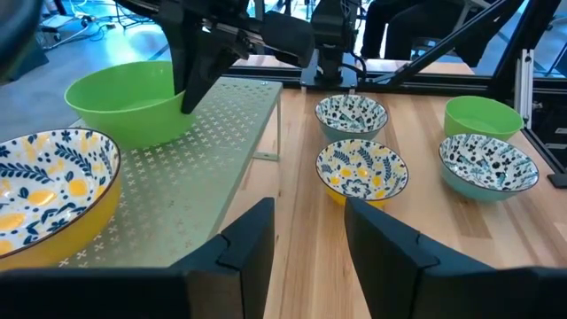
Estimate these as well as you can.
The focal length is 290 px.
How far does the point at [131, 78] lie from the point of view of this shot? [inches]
12.1

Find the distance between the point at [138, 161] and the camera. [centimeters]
27.8

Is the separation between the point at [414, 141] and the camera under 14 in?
No.

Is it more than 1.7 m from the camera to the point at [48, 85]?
Yes.

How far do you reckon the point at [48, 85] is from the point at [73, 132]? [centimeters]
304.6

